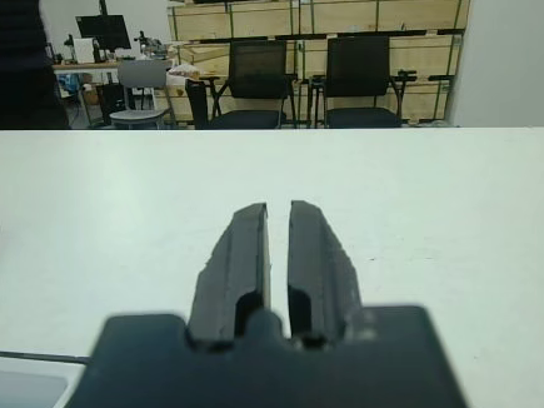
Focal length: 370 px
Range to the spot at (45, 391)?
=> 14 centimeters
Checking: how far is the spot at (236, 15) from the spot at (198, 98)?
=> 99 centimeters
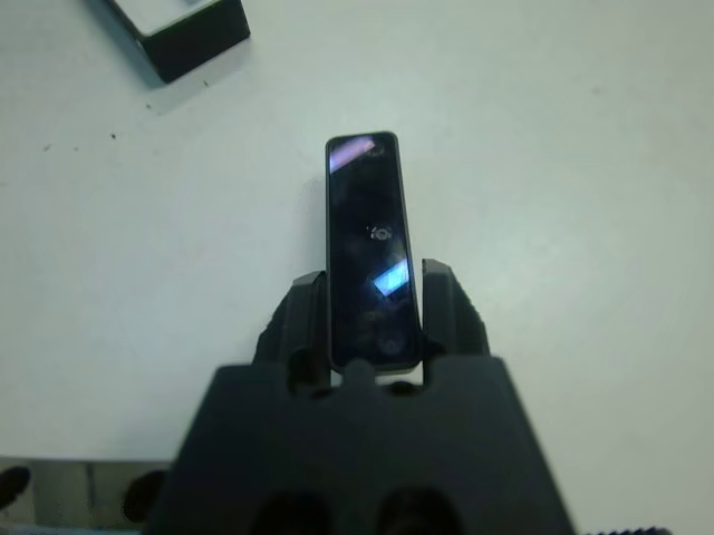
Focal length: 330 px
Range to the spot at (107, 168)?
=> 15 centimeters
Checking: how far is the spot at (124, 70) from the spot at (107, 168)?
=> 5 centimeters
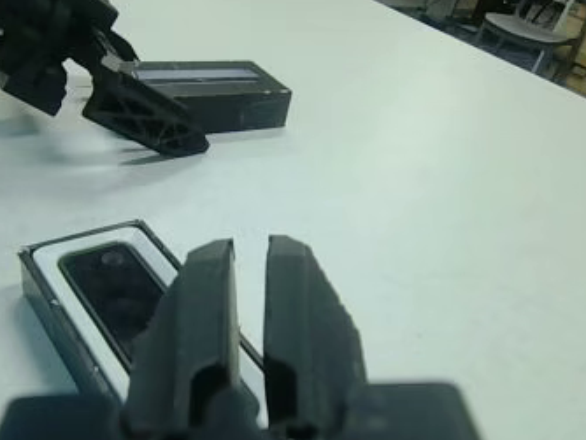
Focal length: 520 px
Range to the spot at (502, 155)?
=> 42 centimeters
Checking: how far is the spot at (474, 242) from the spot at (495, 211)?
=> 5 centimeters
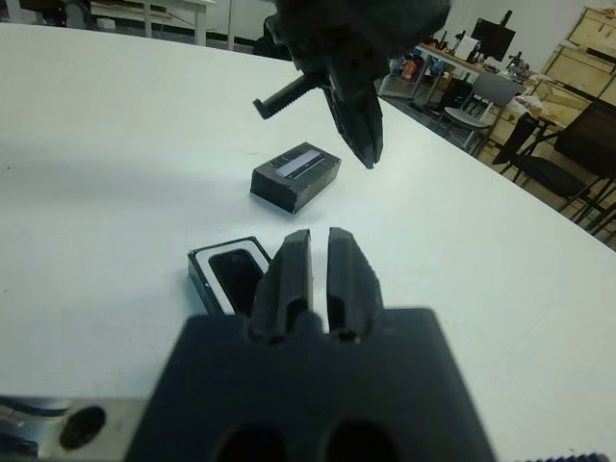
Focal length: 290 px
Range to the spot at (6, 186)?
=> 21 centimeters
Checking: how far is the spot at (86, 70) from the spot at (387, 286)?
=> 52 centimeters
